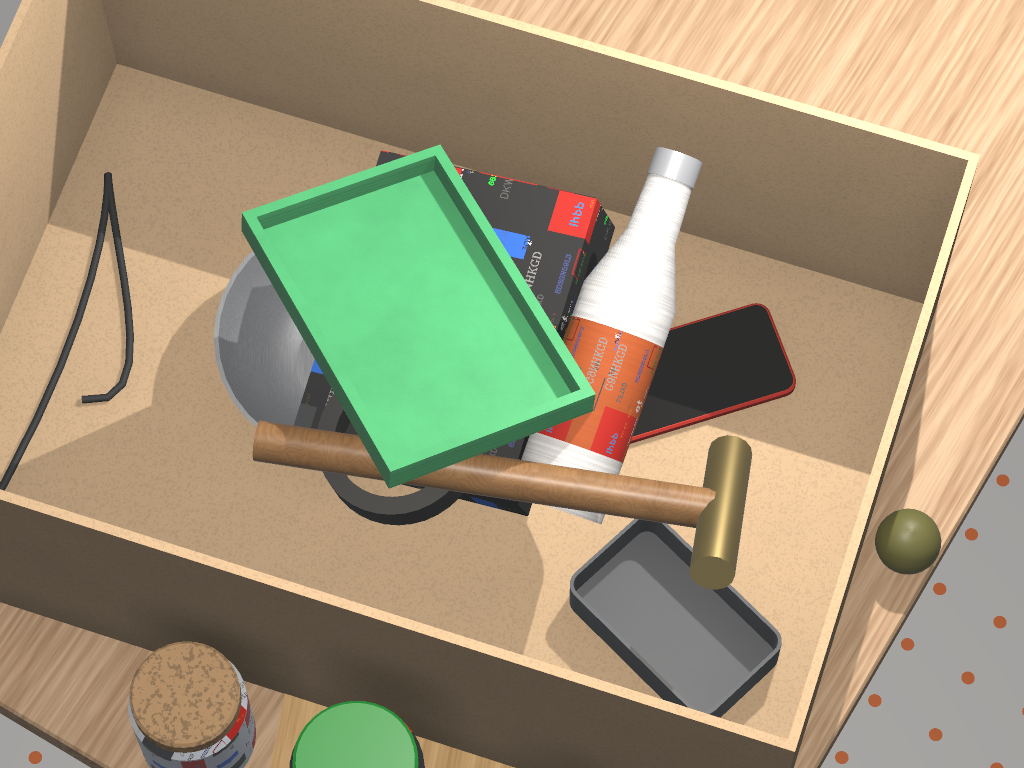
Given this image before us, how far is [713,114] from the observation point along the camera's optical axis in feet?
6.621

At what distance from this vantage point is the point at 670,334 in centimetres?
214.7

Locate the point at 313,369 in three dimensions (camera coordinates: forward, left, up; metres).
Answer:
(2.020, 0.125, 0.009)

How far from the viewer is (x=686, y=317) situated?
216.1 cm

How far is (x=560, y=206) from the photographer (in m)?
2.011

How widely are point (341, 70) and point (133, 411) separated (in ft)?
0.875

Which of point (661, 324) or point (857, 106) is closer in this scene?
point (661, 324)

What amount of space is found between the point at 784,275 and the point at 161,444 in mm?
436

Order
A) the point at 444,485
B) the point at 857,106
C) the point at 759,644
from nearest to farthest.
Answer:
the point at 444,485, the point at 759,644, the point at 857,106

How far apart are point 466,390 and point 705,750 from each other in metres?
0.261

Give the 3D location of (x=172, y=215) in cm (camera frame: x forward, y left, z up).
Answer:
(219.3, 23.3, 11.6)

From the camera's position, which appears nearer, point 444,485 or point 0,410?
point 444,485

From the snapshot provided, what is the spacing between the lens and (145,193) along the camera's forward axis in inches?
86.59

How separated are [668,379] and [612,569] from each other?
5.43 inches

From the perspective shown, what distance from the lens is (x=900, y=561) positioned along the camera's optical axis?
206.2cm

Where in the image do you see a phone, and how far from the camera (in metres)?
[716,371], 2.137 metres

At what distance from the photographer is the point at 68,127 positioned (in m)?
2.170

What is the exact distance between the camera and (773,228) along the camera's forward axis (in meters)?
2.135
